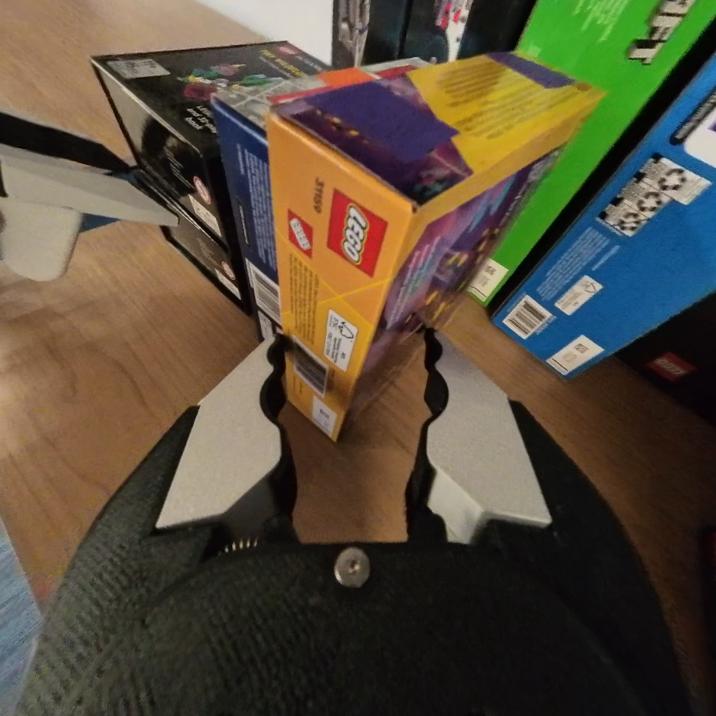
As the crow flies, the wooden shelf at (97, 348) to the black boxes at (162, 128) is one hundred forty-two millimetres.
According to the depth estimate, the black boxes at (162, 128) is one hundred forty-three millimetres from the camera.
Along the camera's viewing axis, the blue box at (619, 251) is one hundred sixty-eight millimetres out.
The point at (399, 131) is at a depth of seventy millimetres.
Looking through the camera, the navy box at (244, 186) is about ninety-seven millimetres away.
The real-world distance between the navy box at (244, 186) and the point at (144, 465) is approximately eighty-seven millimetres.
